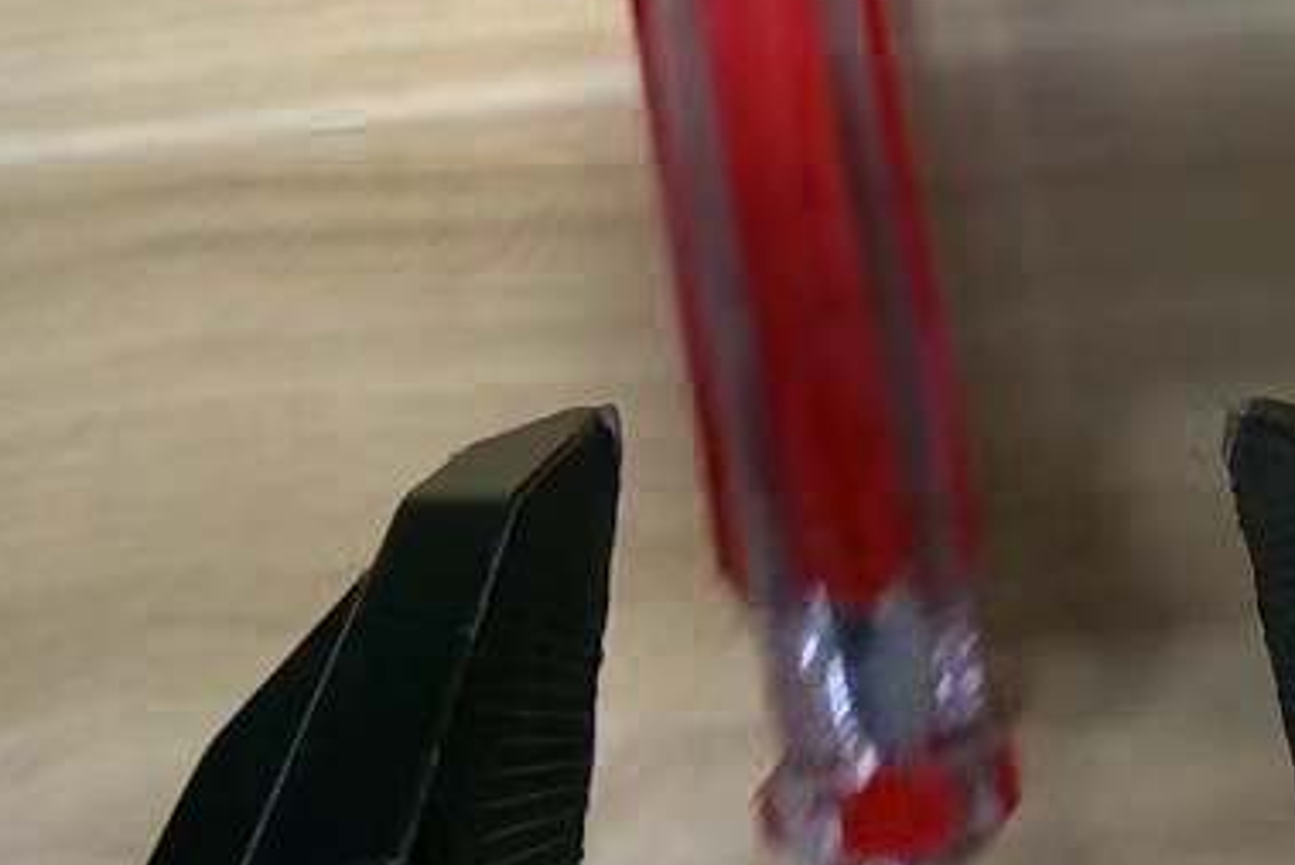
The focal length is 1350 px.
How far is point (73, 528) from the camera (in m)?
0.129
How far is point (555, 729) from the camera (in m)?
0.089
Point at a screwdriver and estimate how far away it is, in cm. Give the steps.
Pixel: (797, 367)
Edges: (714, 538), (971, 497)
Span in the image = sqrt((971 - 714)**2 + (538 - 497)**2) = 260 px
Real span ~ 2.2 cm
Distance from the camera = focal length * real span / span in the image = 1350 * 2.2 / 260 = 11.4 cm
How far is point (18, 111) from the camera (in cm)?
13.5
